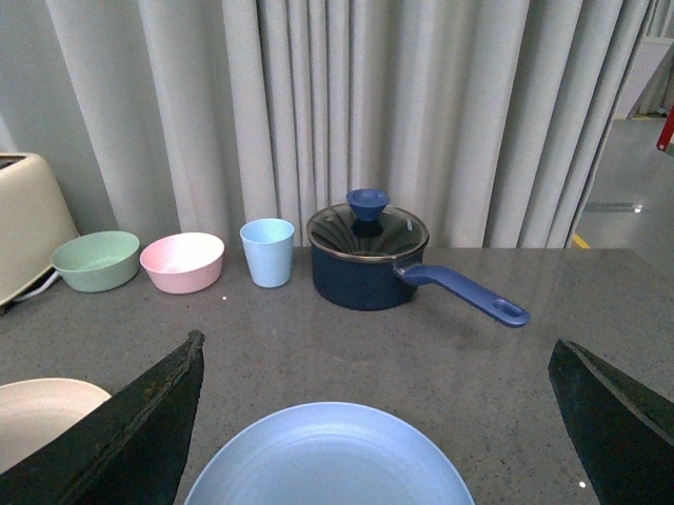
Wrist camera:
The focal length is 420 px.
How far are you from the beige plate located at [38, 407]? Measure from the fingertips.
440mm
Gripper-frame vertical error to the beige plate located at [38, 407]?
257mm down
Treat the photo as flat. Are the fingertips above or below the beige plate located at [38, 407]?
above
